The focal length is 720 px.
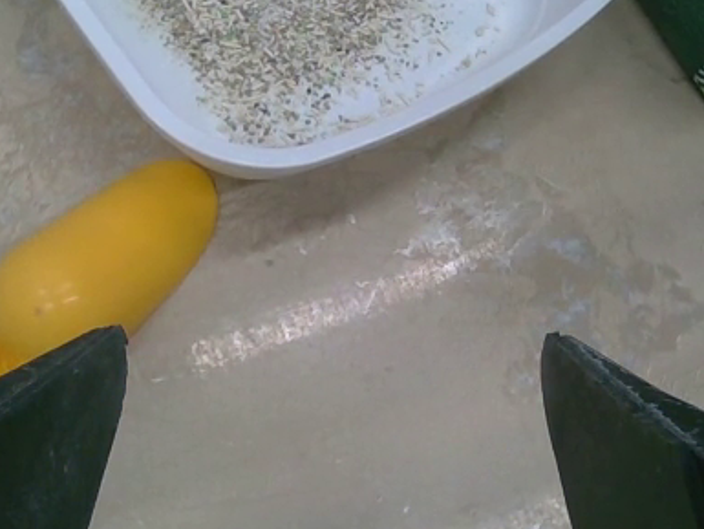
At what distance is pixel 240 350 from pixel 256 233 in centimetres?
5.7

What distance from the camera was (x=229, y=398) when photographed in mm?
325

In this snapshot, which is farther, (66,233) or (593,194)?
(593,194)

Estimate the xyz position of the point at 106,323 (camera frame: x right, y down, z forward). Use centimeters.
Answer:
(-10.0, 2.4, 29.4)

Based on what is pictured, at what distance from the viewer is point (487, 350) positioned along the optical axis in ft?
1.166

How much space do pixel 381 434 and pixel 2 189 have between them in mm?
207

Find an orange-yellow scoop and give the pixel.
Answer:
[103,259]

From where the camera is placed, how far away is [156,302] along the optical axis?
0.316 m

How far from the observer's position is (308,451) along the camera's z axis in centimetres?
32.6

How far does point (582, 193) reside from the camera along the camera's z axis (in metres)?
0.390

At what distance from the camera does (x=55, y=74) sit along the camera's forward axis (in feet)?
1.136

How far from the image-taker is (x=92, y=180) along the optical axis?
1.104ft

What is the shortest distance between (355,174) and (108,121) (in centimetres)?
12.4

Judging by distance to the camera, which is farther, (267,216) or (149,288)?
(267,216)

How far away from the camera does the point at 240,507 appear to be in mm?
314

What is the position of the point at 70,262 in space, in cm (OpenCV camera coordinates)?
(-11.2, -0.1, 28.7)

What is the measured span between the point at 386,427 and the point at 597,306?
0.430ft
